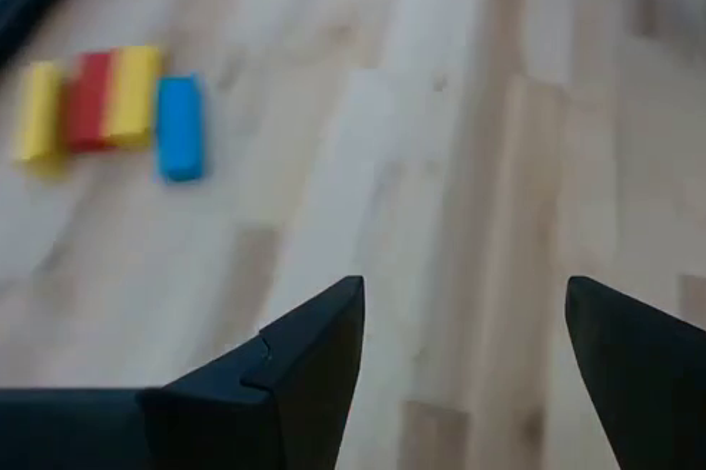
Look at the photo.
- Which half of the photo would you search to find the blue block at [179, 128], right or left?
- left
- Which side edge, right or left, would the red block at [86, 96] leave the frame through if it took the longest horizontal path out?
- right
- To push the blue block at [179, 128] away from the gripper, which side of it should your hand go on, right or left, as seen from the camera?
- right
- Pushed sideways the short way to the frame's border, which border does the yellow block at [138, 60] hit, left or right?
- left
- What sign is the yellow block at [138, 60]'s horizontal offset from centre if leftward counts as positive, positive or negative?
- positive
